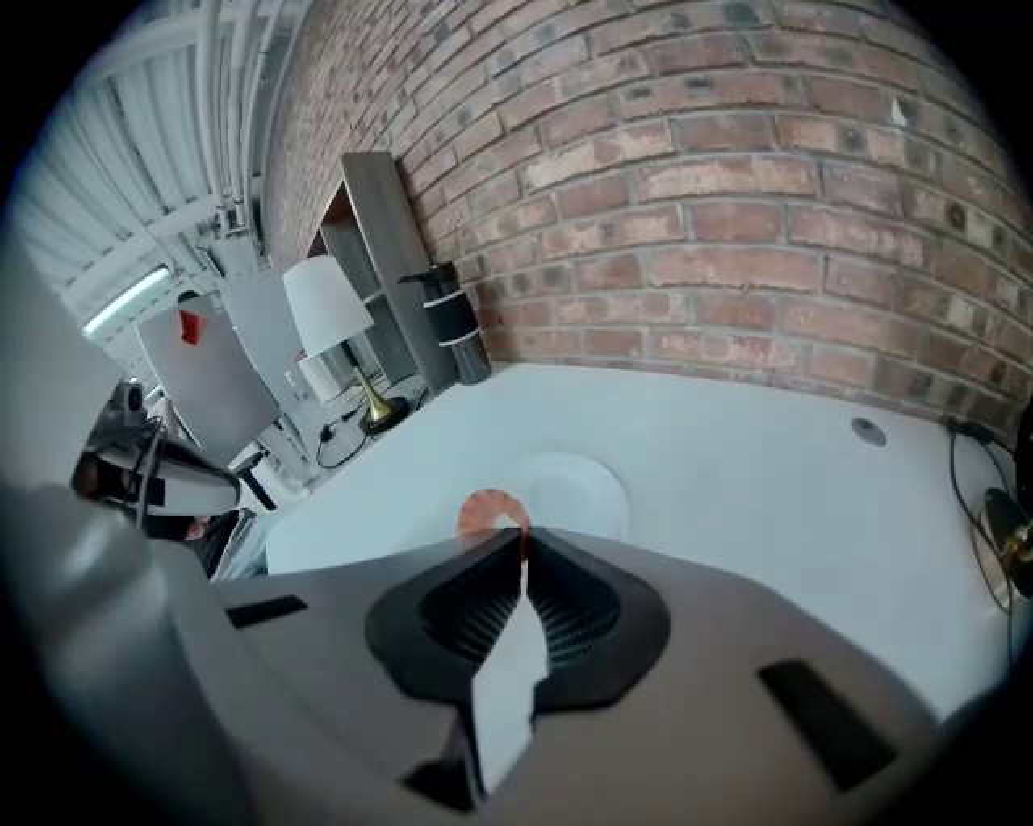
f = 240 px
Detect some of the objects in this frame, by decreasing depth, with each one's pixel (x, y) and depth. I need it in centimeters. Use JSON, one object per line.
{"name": "brass lamp base", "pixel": [381, 415], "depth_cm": 50.9}
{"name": "black coffee grinder", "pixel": [452, 318], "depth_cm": 44.1}
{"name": "white table lamp", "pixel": [326, 308], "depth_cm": 36.5}
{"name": "white plate", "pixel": [556, 489], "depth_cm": 24.3}

